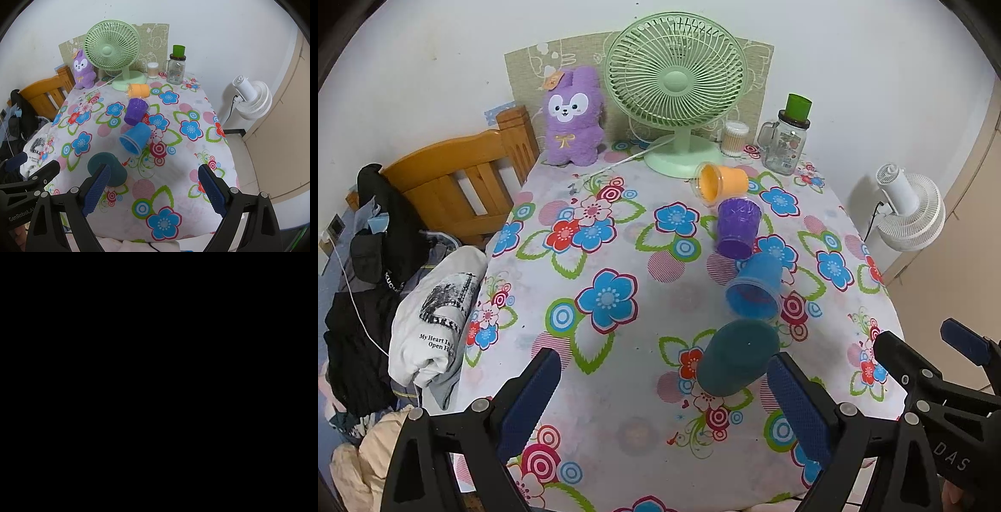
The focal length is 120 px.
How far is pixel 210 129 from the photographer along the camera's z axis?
0.385 meters

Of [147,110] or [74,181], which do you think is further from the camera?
[147,110]

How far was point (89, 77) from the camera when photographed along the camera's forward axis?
496 mm

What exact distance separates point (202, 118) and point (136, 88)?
26.6 cm

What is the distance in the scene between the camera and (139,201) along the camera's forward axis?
260mm

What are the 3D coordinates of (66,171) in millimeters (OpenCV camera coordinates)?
(-279, 126, 292)

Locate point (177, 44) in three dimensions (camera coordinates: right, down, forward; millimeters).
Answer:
(119, -452, 479)

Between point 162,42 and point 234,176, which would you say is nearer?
point 234,176

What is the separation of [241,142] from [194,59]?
47.23 inches

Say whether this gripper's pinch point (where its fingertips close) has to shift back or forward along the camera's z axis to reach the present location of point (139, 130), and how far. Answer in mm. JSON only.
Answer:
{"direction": "forward", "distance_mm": 183}

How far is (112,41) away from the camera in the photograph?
0.937ft

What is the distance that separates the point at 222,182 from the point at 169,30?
632 millimetres

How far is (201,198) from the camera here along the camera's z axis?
0.854 ft

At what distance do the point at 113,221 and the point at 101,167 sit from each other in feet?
0.767

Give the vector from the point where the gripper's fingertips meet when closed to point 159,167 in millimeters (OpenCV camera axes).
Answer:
(13, 59, 183)

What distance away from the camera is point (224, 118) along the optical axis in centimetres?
75.0

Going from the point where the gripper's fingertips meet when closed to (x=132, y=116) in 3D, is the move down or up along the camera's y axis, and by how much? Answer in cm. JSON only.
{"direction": "up", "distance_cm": 8.4}

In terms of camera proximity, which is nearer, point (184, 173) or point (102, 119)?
point (184, 173)

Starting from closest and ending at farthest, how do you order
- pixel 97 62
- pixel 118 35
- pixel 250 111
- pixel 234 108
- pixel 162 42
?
pixel 118 35 → pixel 97 62 → pixel 162 42 → pixel 250 111 → pixel 234 108

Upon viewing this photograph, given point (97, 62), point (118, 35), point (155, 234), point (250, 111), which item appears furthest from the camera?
point (250, 111)

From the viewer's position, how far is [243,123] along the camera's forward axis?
1.101 metres

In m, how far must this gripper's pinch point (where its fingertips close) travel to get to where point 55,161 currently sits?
0.126

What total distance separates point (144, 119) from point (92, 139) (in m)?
0.192

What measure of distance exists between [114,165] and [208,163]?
0.257m

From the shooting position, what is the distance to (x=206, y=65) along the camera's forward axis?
57.7 centimetres

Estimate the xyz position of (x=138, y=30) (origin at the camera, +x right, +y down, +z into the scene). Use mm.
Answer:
(-73, -488, 409)

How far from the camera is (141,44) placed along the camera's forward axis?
0.475m
